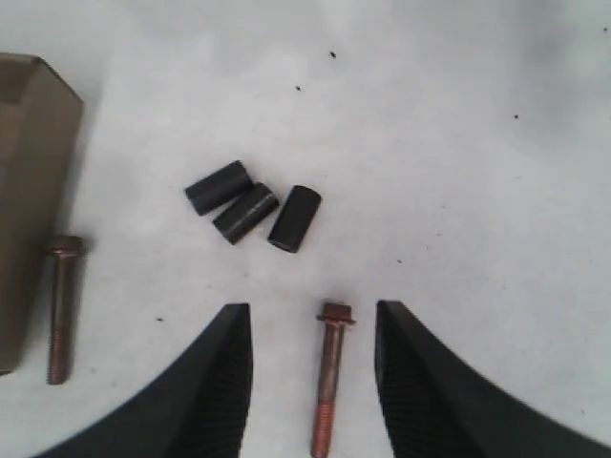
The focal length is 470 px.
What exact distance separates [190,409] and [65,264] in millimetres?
184

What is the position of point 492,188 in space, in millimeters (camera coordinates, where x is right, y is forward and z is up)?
(102, 260, 11)

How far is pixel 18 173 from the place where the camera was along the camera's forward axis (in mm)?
216

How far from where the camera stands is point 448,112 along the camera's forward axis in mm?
269

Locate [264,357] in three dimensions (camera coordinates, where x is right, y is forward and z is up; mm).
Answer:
(-21, 237, -75)

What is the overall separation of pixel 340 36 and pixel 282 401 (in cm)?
20.3

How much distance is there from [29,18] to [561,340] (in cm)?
34.0

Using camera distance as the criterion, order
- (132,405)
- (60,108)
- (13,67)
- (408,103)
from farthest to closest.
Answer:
(408,103), (60,108), (13,67), (132,405)

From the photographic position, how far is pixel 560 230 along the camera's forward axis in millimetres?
257

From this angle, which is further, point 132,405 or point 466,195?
point 466,195

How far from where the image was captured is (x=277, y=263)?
24.7 cm

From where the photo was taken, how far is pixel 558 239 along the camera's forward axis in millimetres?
256

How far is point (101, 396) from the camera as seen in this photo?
23.0 cm

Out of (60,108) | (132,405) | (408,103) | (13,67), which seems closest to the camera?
(132,405)

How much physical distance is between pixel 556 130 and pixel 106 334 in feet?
0.870

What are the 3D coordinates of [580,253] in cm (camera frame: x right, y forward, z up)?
(14.7, 25.5, -2.4)

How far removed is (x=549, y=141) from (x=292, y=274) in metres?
0.162

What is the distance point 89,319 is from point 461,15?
0.875 ft

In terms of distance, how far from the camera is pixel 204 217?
251 mm

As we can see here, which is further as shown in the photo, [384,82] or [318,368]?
[384,82]

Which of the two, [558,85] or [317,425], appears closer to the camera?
[317,425]

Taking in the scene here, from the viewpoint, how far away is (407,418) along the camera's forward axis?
9.0cm

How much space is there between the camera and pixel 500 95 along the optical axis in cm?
27.2
